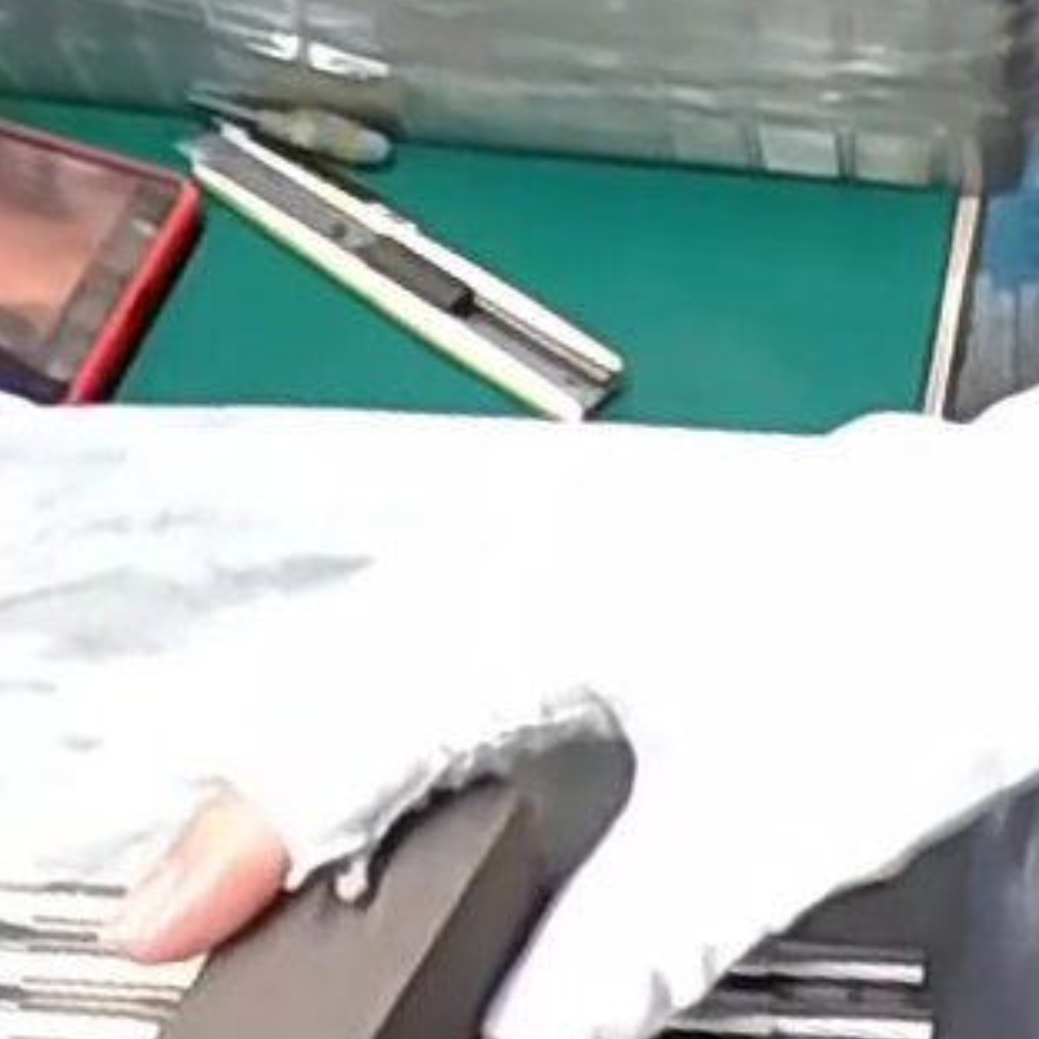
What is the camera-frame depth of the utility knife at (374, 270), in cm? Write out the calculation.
Opposite edges: (187, 139), (606, 404)
Real size across the view: about 10.5 cm
Apparent size = sqrt((606 - 187)^2 + (404 - 139)^2) = 496 px
Focal length: about 2190 px
Depth = focal length * real size / apparent size = 2190 * 10.5 / 496 = 46.4 cm
